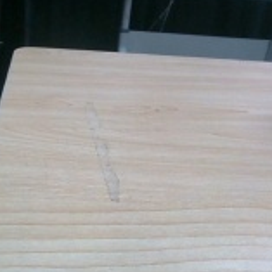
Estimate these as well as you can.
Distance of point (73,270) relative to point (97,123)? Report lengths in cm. 15.7cm
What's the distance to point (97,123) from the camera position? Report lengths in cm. 32.0cm
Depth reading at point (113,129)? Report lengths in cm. 31.6cm
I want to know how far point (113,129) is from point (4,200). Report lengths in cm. 12.1cm
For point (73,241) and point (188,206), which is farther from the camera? Point (188,206)
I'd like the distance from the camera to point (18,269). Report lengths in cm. 17.9cm
